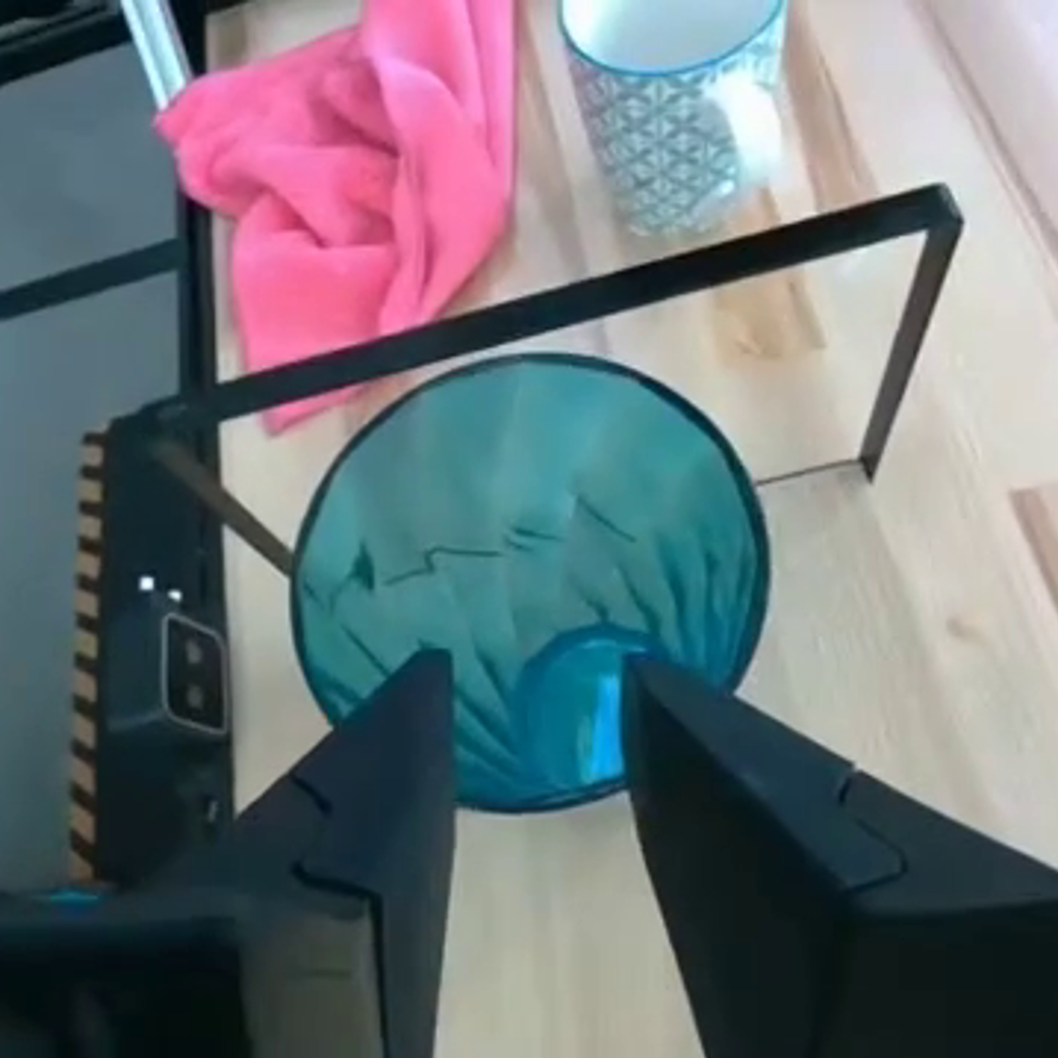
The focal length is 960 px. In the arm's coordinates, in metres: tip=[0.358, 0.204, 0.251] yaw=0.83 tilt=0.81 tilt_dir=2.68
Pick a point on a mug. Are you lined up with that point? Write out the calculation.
Mug: at (655, 57)
Spot straight below the gripper: (707, 869)
Offset right in the image ≈ 0.014 m (as if seen from straight overhead; perspective puts the point's pixel left of the landing spot)
Offset up in the image ≈ 0.293 m
Image right, in the arm's axes = (cos(yaw), sin(yaw)) = (cos(0.83), sin(0.83)) = (0.675, 0.738)
Image up, in the arm's axes = (-sin(yaw), cos(yaw)) = (-0.738, 0.675)
Move = offset right × image right + offset up × image up = 0.014 × (0.675, 0.738) + 0.293 × (-0.738, 0.675) = (-0.207, 0.208) m
Target = tip + move = (0.358, 0.204) + (-0.207, 0.208) = (0.151, 0.412) m
Distance to move = √((-0.207)² + 0.208²) = 0.293 m
Lined up (within 0.02 m)? 0.293 ≥ 0.02, so no
